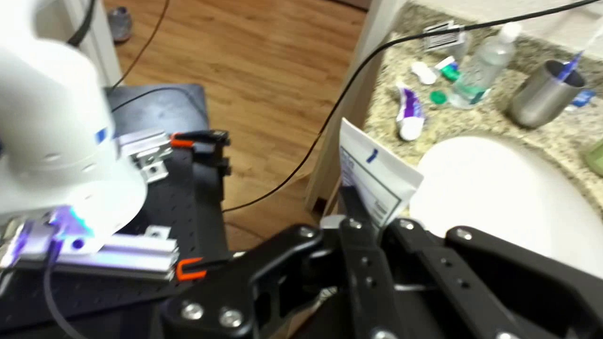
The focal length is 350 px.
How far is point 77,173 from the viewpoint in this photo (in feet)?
1.385

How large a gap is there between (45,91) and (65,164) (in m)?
0.107

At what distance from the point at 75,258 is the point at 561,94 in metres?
0.810

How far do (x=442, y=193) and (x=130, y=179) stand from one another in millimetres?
484

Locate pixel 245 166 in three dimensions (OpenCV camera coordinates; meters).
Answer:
(-0.266, -0.014, 1.646)

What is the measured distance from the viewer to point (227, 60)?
6.966ft

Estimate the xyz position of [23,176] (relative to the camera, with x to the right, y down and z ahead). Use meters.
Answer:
(-0.327, 0.008, 0.409)

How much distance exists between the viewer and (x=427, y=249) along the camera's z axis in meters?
0.106

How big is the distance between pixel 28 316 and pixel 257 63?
6.350ft

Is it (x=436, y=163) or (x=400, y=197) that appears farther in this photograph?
(x=436, y=163)

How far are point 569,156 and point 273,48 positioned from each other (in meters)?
1.921

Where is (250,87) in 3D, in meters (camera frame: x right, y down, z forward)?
(-0.296, -0.473, 2.004)

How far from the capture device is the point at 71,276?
1.511ft

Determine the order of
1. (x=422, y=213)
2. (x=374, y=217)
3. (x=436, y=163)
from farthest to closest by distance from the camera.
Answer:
(x=436, y=163)
(x=422, y=213)
(x=374, y=217)

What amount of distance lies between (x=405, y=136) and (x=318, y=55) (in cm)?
185.0

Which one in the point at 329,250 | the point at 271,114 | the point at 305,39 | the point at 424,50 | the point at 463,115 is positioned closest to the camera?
the point at 329,250

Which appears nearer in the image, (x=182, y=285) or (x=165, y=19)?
(x=182, y=285)

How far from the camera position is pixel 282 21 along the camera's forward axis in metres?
2.500

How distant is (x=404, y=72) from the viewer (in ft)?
2.410

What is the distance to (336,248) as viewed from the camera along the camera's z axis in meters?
0.122

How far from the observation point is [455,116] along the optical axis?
67.2 centimetres

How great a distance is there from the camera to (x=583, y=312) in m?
0.089

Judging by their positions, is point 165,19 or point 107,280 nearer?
point 107,280
